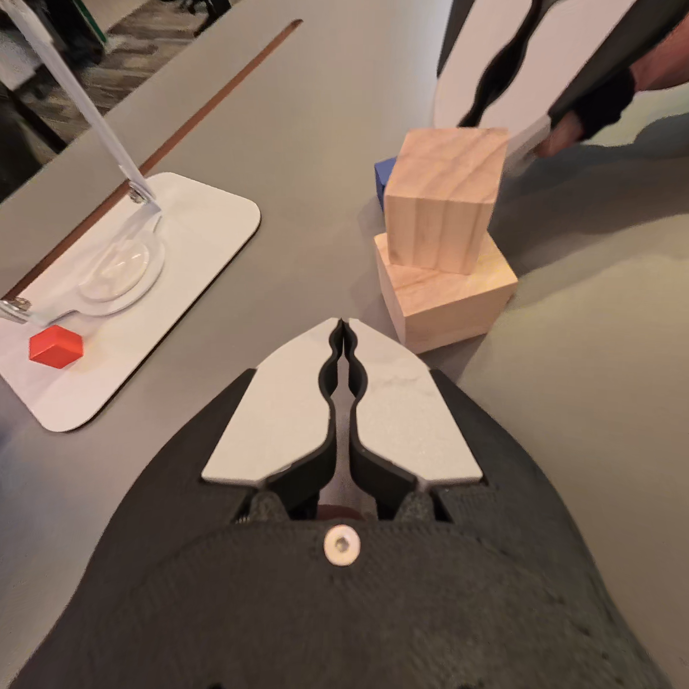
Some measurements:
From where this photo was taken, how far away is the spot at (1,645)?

5.9 in or so.

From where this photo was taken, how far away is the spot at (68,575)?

6.2 in or so.

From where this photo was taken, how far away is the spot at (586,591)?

1.9 in or so.

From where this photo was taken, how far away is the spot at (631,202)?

7.3 in or so.

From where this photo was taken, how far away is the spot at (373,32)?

13.6 in or so.

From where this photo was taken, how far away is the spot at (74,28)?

108.4 in or so.

